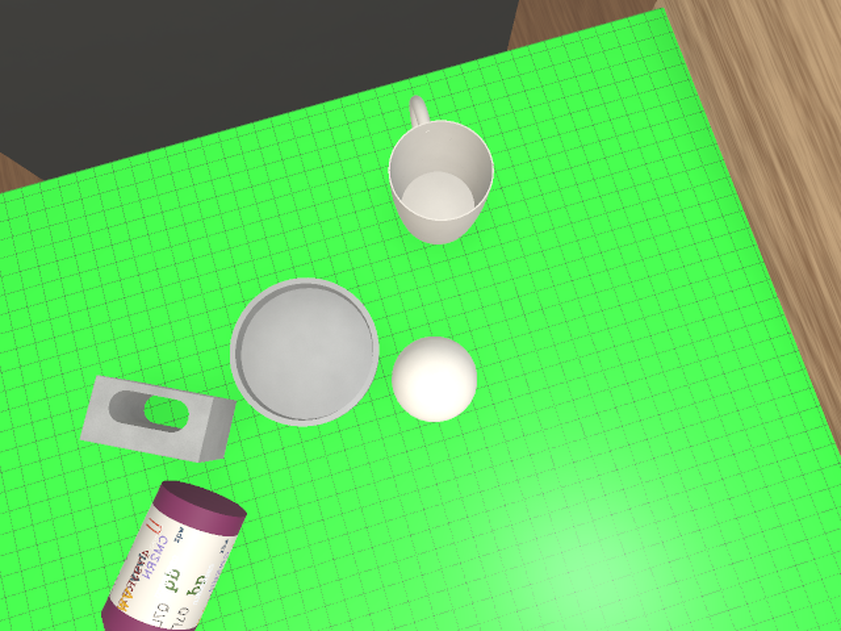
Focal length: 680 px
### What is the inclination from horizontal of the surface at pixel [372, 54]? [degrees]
90

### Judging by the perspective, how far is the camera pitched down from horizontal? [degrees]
81

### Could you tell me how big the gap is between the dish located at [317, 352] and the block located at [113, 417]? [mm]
9

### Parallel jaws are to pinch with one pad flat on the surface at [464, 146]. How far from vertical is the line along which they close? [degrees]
87

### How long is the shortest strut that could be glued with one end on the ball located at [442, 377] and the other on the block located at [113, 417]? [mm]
130

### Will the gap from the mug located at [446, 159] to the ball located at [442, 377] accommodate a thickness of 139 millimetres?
No

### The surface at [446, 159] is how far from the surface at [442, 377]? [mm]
189

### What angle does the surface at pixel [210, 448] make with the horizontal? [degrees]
90

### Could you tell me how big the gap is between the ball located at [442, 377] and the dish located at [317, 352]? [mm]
16

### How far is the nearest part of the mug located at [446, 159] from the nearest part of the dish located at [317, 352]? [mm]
71

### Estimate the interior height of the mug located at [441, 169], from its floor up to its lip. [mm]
85

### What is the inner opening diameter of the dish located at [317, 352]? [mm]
111

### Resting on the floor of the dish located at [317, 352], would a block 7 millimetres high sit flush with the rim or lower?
Yes

